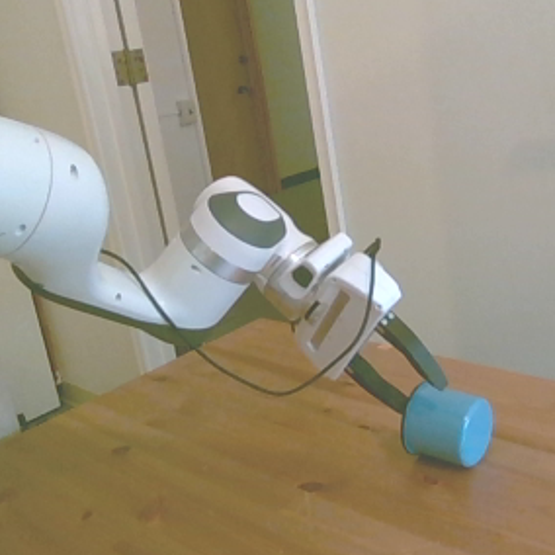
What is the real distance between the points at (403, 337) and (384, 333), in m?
0.022
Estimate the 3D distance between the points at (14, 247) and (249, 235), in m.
0.243
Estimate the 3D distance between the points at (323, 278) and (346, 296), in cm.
3.3
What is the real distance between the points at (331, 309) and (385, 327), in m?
0.075
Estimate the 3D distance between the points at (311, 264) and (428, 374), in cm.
17.3
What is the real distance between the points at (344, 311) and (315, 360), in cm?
12.7
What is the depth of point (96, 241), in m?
0.654
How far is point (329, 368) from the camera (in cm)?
94.2
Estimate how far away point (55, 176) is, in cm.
59.7
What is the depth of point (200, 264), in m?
0.794
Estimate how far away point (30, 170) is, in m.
0.584
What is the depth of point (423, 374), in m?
0.837
